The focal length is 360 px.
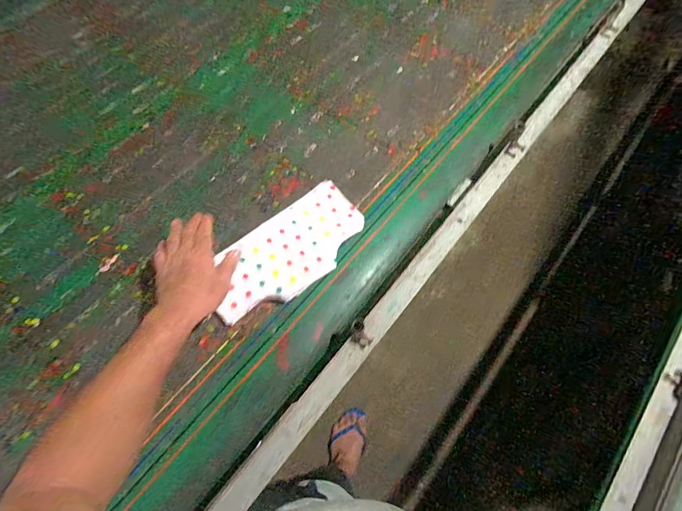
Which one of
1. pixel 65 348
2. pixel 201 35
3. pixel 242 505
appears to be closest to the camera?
pixel 242 505

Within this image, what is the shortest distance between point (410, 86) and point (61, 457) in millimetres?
893

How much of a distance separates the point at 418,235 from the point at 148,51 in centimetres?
78.6

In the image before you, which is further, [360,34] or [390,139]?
[360,34]

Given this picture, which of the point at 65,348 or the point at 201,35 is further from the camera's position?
the point at 201,35

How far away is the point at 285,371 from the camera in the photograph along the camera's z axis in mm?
585

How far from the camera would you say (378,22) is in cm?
97.1

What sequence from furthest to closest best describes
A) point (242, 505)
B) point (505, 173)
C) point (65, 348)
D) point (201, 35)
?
1. point (201, 35)
2. point (505, 173)
3. point (65, 348)
4. point (242, 505)

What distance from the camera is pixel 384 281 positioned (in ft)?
2.129

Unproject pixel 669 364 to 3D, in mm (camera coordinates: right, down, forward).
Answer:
(526, 175, 579)

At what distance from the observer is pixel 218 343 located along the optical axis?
58.9cm

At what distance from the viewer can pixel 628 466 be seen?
0.522 metres

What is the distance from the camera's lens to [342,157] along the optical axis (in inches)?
29.48

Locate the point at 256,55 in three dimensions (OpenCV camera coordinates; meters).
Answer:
(-0.208, -0.491, 0.890)

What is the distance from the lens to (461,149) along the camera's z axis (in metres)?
0.770

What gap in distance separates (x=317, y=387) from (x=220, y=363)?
161mm

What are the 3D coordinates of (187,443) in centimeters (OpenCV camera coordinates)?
(-22.7, 27.8, 53.4)

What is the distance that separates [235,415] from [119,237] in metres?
0.370

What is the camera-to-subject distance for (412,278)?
65.7 centimetres

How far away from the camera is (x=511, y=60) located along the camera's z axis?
89.2cm

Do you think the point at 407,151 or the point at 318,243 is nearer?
the point at 318,243

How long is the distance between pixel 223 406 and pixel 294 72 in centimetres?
75.1

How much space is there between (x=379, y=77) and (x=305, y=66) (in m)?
0.185
